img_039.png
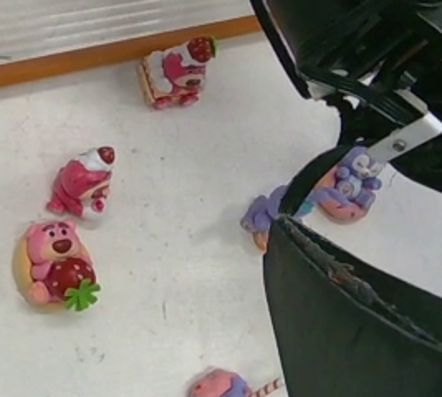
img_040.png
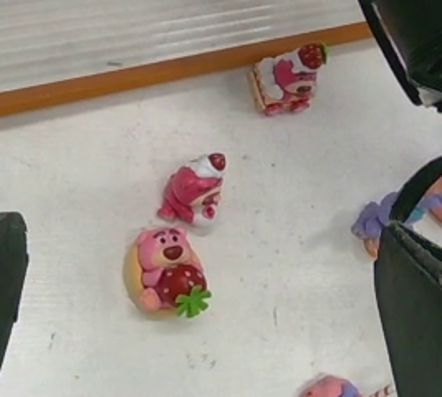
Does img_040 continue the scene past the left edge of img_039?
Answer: yes
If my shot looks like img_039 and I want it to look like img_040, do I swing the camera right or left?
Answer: left
